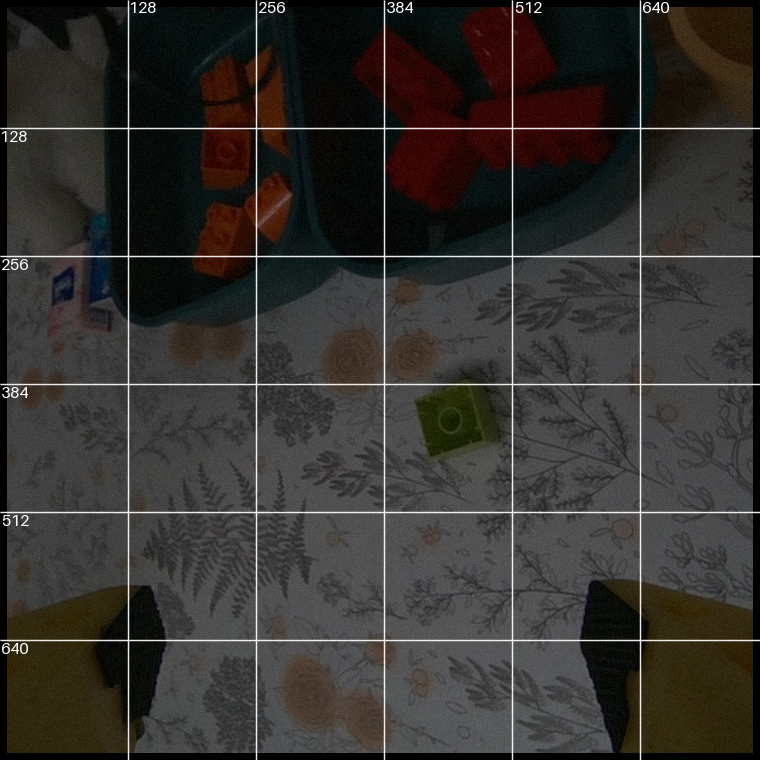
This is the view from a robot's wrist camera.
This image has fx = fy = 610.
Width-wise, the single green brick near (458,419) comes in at 0.036 meters.
